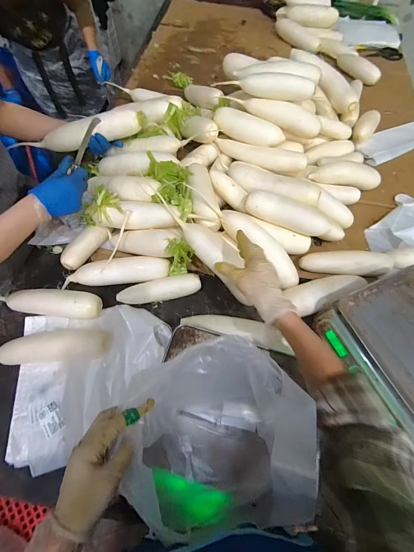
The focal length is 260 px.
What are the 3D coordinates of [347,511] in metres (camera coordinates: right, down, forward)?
(0.149, 0.248, 0.274)

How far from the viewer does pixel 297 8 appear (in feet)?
3.582

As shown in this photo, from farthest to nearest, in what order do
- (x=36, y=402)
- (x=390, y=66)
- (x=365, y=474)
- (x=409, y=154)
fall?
(x=390, y=66) > (x=409, y=154) > (x=36, y=402) > (x=365, y=474)

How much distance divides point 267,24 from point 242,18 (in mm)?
117

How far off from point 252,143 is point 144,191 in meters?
0.382

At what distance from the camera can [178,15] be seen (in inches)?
46.60

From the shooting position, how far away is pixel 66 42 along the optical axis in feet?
3.781

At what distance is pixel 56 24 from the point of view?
1046 millimetres

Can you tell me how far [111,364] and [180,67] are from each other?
1.145 meters

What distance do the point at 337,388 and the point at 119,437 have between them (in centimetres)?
28.9

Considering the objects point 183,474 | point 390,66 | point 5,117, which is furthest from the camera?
point 390,66

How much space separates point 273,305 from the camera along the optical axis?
1.394ft

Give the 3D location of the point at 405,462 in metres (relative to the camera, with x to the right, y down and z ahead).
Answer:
(0.213, 0.201, 0.279)

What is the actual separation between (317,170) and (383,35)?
1006 millimetres

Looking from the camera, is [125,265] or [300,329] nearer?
[300,329]

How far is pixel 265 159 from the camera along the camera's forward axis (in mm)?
735

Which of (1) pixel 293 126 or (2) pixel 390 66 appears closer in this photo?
(1) pixel 293 126

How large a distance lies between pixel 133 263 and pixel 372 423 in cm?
53.7

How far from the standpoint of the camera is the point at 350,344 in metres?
0.534

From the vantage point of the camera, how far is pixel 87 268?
0.621m

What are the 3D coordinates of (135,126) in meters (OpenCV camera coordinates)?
(-0.195, -0.409, 0.709)

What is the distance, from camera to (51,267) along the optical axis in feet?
2.262
